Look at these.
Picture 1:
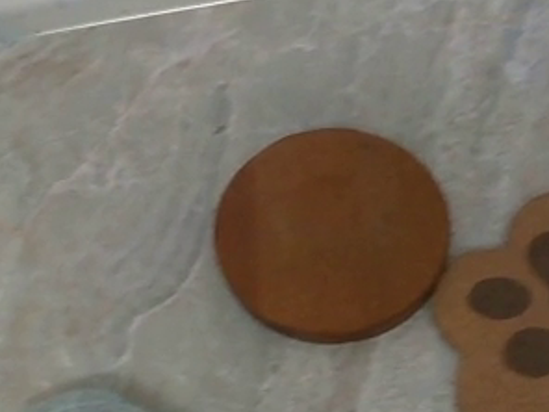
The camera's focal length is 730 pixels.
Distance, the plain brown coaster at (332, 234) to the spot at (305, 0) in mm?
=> 170
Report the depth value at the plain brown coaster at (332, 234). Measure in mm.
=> 338
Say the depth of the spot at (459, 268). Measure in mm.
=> 328
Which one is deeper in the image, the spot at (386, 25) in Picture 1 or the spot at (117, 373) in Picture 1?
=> spot at (386, 25) in Picture 1
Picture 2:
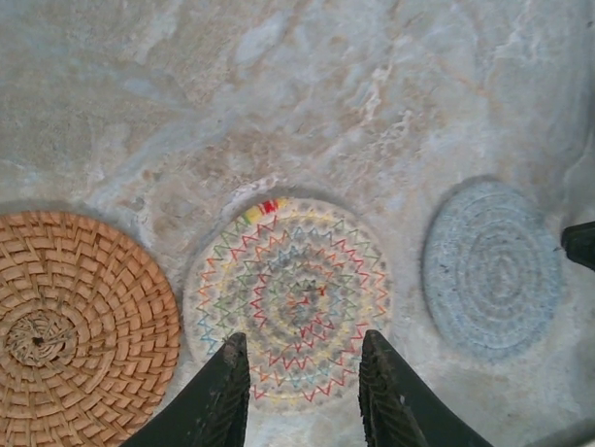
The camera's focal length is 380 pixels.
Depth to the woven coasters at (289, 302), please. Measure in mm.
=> 185
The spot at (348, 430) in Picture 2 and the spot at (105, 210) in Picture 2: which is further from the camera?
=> spot at (348, 430) in Picture 2
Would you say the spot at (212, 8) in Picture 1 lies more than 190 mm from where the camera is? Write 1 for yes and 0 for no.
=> 1
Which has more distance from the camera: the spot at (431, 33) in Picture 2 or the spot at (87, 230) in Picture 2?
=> spot at (431, 33) in Picture 2
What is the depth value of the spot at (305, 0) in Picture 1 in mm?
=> 438
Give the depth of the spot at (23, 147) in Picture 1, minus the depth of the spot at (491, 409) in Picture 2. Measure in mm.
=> 175
